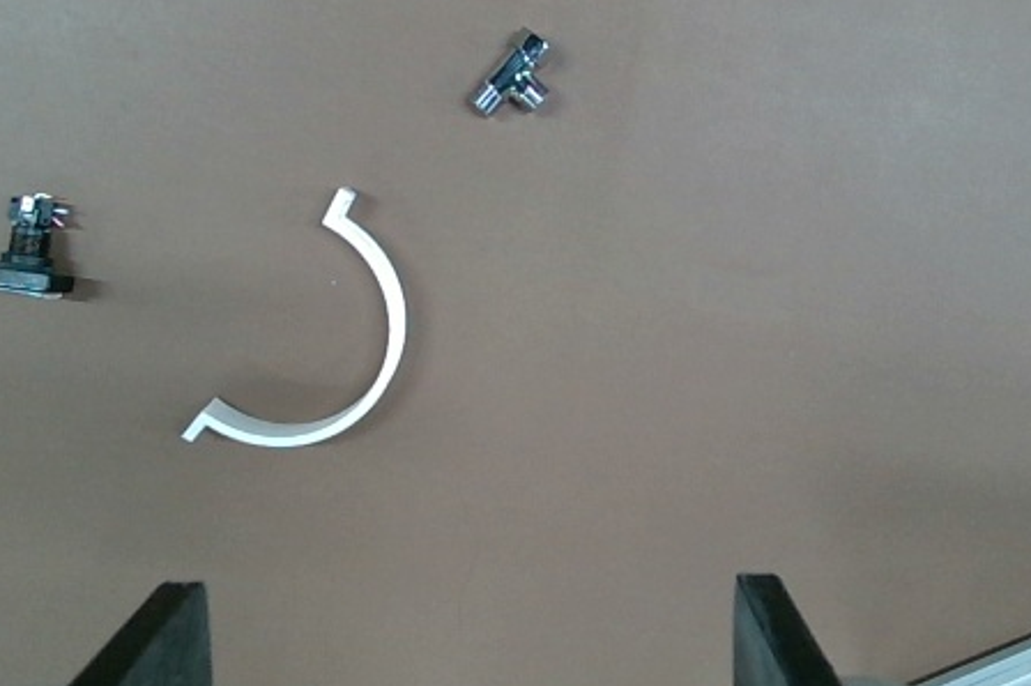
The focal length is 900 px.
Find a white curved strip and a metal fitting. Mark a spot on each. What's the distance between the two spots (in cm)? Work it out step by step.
White curved strip: pixel (219, 413), depth ≈ 59.0 cm
Metal fitting: pixel (26, 272), depth ≈ 56.6 cm
Difference across the image ≈ 14.9 cm
Depth difference = 59.0 − 56.6 = 2.4 cm
Distance = √(difference across the image² + depth difference²) = √(14.9² + 2.4²) = 15.1 cm
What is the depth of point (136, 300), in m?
0.589
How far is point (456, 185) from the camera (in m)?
0.583
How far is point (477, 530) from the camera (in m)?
0.613
